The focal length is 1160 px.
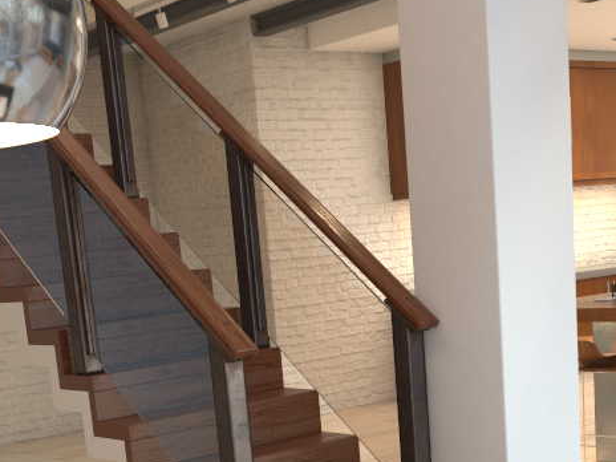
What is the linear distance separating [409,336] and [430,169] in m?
0.64

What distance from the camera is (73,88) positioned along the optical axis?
1038mm

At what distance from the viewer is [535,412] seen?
4.48 m

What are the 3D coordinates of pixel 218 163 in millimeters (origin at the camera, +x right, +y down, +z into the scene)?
(-417, -296, 5594)

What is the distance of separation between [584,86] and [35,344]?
709 centimetres

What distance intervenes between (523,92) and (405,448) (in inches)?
55.8

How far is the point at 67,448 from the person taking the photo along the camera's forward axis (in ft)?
28.8

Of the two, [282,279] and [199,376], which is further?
[282,279]

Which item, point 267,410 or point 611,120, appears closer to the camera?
point 267,410

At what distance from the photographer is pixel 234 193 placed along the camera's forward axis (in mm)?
5448

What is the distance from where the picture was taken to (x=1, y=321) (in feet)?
17.7

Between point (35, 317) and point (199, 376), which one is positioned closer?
point (199, 376)

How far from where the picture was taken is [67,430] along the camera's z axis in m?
9.60

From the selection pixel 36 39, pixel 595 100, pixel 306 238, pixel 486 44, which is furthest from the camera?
pixel 595 100

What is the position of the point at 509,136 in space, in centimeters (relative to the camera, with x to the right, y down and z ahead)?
(73, -33, 444)

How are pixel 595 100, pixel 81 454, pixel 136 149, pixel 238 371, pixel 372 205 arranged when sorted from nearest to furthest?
pixel 238 371
pixel 136 149
pixel 81 454
pixel 372 205
pixel 595 100

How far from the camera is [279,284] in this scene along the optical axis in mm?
5298

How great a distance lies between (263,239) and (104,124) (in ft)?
4.72

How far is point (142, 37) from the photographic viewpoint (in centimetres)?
596

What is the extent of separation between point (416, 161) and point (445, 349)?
73cm

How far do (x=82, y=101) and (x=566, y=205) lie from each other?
294cm

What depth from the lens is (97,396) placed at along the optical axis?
4.78m

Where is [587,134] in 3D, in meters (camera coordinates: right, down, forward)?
(2.51, -0.82, 10.97)
